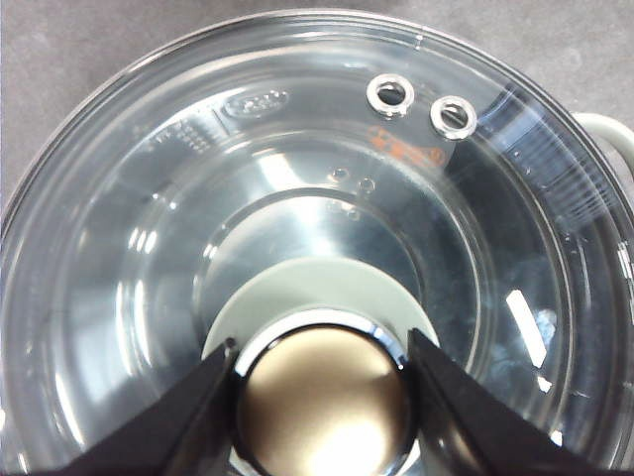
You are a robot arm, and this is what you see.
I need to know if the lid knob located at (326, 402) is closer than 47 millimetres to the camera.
No.

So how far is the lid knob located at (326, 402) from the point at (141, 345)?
175 millimetres.

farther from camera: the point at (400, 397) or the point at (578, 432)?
The point at (578, 432).

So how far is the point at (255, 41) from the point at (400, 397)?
134 millimetres.

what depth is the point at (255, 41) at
166 millimetres.

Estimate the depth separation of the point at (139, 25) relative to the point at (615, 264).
117 millimetres.

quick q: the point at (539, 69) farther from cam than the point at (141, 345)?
Yes.

